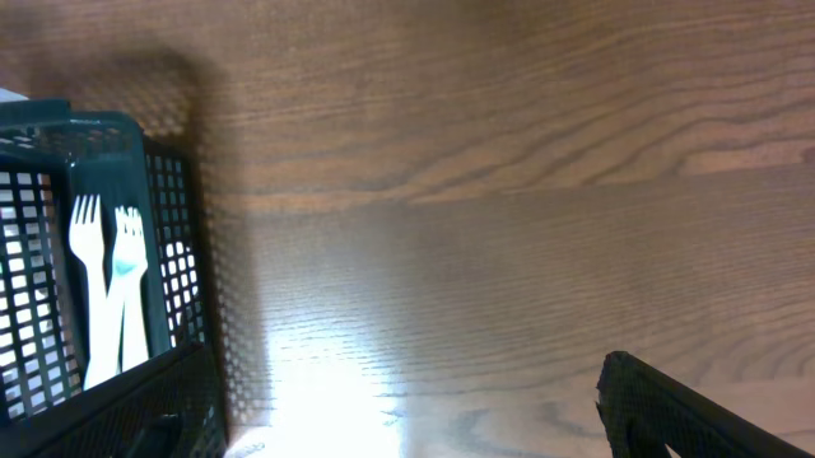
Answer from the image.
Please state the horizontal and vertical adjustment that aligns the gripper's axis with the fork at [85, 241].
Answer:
left by 25.8 cm, down by 7.6 cm
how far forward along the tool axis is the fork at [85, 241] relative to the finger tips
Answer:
~22.2 cm
